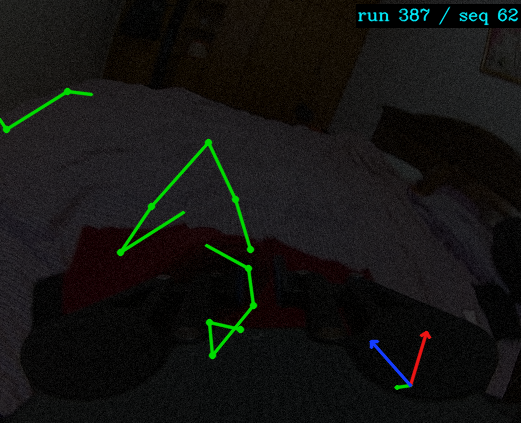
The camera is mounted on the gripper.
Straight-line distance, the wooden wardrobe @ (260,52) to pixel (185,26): 104 cm.
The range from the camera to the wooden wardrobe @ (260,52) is 217 cm.
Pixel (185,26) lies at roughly 221 cm from the camera.
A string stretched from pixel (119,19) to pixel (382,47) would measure 308 cm.
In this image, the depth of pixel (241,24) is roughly 198 cm.
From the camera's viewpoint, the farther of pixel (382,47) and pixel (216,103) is pixel (382,47).
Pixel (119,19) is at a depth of 194 cm.
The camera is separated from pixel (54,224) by 23 cm.
